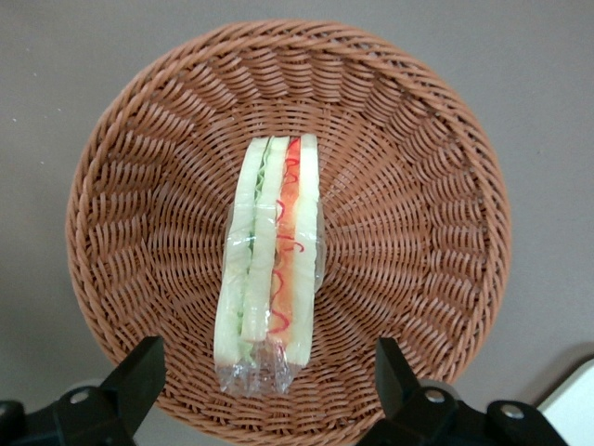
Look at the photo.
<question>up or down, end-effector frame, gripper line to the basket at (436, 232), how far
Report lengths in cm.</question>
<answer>up by 3.0 cm</answer>
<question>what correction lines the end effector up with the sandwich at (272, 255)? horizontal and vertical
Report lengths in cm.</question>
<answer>left by 0.2 cm; up by 3.2 cm</answer>
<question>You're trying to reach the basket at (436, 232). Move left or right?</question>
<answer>right</answer>
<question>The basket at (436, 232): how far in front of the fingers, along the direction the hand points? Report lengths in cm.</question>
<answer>11.3 cm</answer>
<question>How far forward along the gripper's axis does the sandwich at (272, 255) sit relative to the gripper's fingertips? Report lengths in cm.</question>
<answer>3.4 cm</answer>
